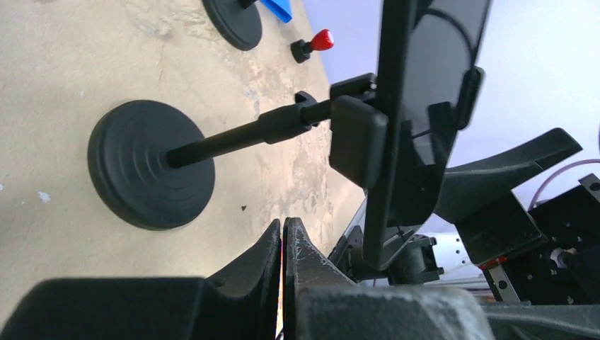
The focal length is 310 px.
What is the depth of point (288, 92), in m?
0.525
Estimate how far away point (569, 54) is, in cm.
57.6
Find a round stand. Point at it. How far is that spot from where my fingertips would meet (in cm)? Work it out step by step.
Where the fingertips would meet: at (288, 224), depth ≈ 14.8 cm
Round stand: at (157, 195), depth ≈ 24.4 cm
Forward = object depth − fingertip depth = 24.4 − 14.8 = 9.6 cm
Right of the fingertips ≈ -11.1 cm
Down from the fingertips ≈ -0.7 cm
Straight-line distance = √(forward² + right² + down²) = √(9.6² + (-11.1)² + (-0.7)²) = 14.7 cm
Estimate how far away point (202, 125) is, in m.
0.325
